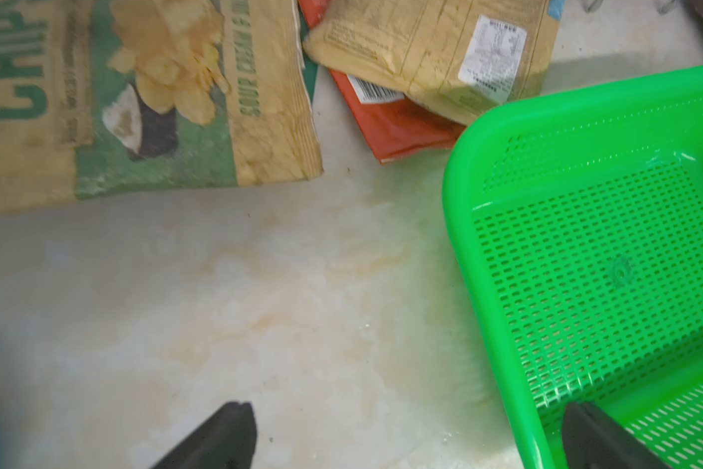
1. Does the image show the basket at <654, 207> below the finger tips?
no
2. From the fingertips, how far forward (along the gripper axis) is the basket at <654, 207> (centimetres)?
24.5 cm
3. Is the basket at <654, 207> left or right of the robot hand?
right
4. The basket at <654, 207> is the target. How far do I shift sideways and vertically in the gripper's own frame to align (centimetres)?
26.1 cm to the right and 5.4 cm down
